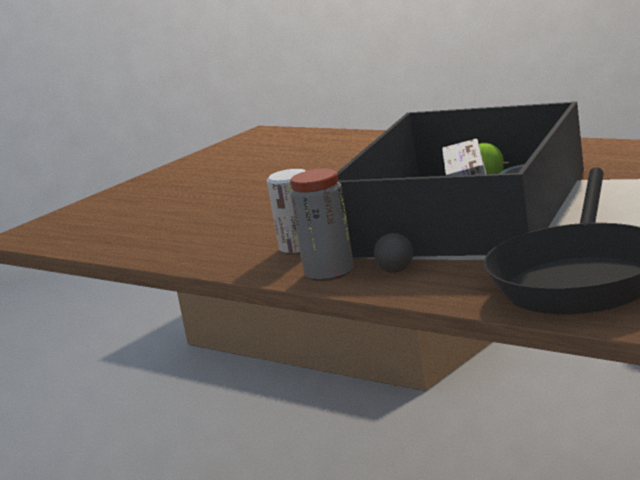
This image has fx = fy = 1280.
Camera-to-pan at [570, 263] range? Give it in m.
1.75 meters
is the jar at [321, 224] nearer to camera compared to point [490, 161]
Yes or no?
yes
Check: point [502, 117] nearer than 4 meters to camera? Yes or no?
yes
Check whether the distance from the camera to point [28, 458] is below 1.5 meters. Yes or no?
no
